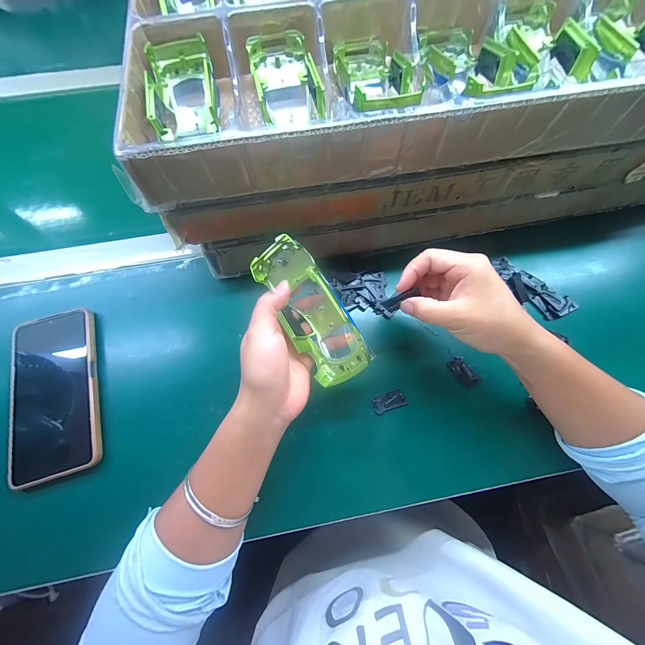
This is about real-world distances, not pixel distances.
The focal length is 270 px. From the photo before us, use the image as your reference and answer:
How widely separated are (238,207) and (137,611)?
0.994 feet

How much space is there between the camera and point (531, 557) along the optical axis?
0.431 m

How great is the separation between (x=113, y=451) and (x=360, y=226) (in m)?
0.334

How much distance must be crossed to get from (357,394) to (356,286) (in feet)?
0.390

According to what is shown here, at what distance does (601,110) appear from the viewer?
21.2cm

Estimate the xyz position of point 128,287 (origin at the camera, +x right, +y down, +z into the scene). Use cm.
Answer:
(-22.6, -4.1, 31.7)

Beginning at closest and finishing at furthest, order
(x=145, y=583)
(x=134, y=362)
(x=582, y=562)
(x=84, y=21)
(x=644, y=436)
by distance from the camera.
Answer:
(x=145, y=583) → (x=644, y=436) → (x=134, y=362) → (x=582, y=562) → (x=84, y=21)

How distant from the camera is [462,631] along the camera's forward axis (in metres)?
0.182

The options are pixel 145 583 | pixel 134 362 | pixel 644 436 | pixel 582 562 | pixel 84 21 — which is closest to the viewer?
pixel 145 583

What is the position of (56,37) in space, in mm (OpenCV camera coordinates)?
(-504, -541, 517)

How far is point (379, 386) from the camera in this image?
28.7 cm

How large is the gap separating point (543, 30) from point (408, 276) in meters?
0.279

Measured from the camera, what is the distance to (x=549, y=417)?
24.9 centimetres

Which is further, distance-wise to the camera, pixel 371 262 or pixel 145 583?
pixel 371 262

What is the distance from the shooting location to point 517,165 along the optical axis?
24.9 centimetres

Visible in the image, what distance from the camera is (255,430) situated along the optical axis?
0.201 metres

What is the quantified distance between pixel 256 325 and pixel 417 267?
0.138 metres

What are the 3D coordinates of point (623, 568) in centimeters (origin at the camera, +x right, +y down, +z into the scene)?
(32.7, 26.7, 29.6)

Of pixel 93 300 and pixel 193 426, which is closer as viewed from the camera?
pixel 193 426

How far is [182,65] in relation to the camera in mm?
255

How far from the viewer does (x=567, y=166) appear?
0.870 feet

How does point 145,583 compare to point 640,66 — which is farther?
point 640,66

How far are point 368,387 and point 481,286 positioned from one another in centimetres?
14.3
